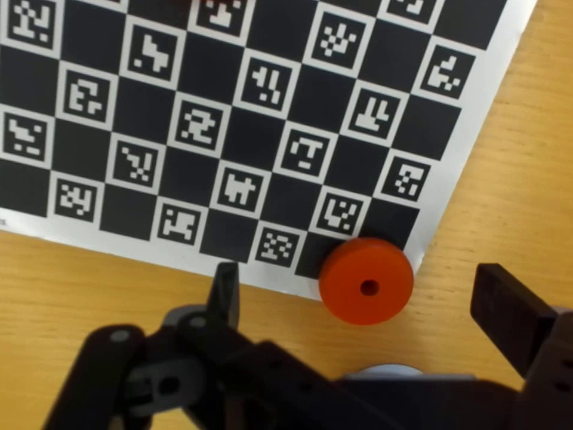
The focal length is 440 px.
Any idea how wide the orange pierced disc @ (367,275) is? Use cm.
3.7 cm, roughly.

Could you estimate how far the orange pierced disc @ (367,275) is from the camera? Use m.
0.171 m, roughly.

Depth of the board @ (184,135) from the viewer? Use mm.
160 mm or so.

